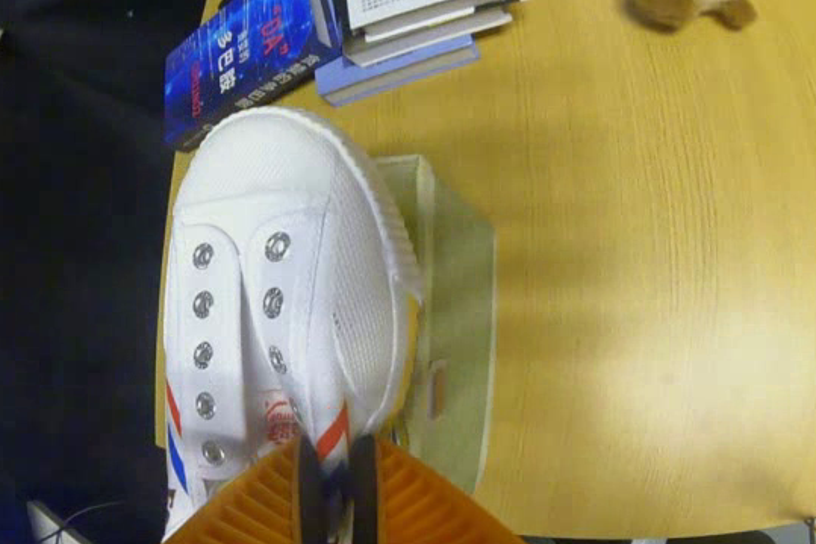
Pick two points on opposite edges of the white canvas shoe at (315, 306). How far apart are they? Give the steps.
True span ≈ 8.1 cm
Opposite edges: (165, 306), (417, 306)
Span in the image = 417 − 165 = 252 px
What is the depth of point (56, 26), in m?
0.834
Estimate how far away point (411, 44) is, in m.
0.432
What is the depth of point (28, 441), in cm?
74.6
